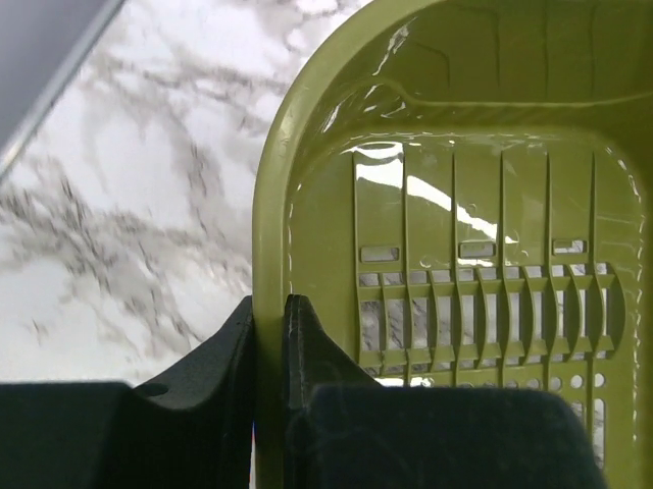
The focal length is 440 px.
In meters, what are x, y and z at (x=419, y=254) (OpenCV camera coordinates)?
(0.052, 0.006, 0.253)

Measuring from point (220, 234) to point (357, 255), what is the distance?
13.9 cm

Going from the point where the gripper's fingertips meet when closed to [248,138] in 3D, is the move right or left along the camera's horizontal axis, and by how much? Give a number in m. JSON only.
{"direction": "left", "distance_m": 0.046}

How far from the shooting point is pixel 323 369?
0.08 meters

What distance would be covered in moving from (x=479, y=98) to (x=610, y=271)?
0.15 meters

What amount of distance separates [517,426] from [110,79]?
39.6 centimetres

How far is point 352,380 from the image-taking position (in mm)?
79

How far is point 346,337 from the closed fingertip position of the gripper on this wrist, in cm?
10.1

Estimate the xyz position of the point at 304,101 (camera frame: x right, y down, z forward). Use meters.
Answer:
(-0.007, -0.041, 0.128)

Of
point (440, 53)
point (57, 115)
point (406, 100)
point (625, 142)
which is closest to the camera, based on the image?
point (440, 53)

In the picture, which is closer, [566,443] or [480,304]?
[566,443]

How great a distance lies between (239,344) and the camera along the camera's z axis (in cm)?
9.6

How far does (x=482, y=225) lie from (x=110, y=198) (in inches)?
10.52

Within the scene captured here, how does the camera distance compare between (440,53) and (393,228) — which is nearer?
(440,53)

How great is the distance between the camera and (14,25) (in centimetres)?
31.1

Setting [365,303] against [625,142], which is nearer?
[365,303]

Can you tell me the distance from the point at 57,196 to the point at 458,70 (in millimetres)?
295

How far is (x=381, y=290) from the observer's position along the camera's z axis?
24.6cm

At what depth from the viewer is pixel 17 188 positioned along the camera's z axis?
32.2 cm

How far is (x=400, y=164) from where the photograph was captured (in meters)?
0.25

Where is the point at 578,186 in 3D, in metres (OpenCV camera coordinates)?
(0.154, -0.035, 0.282)

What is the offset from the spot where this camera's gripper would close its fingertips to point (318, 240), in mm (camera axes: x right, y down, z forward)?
(13, -22, 86)

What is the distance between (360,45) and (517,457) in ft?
0.42

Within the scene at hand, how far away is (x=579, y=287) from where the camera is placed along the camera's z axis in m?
0.29

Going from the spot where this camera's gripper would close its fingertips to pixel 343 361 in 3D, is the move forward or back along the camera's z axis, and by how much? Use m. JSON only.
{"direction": "back", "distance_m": 0.059}

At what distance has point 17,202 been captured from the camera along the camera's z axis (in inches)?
12.62

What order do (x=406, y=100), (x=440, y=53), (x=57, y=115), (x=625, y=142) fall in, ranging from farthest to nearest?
(x=57, y=115) → (x=625, y=142) → (x=406, y=100) → (x=440, y=53)
